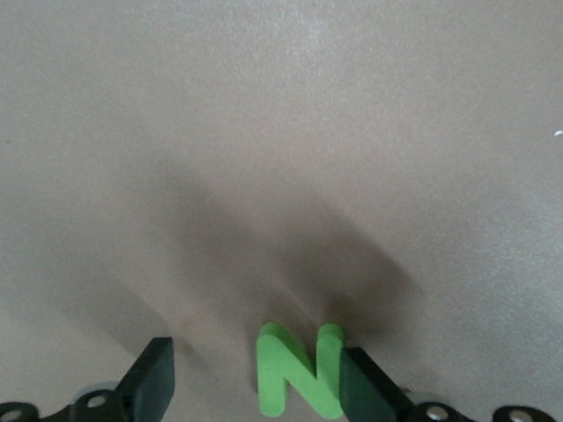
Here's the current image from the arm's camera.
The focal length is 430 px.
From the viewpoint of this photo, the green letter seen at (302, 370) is 0.147 meters away.
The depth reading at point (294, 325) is 0.152 meters.
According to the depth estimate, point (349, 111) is 0.135 meters from the camera.
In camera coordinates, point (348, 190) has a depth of 0.140 meters.
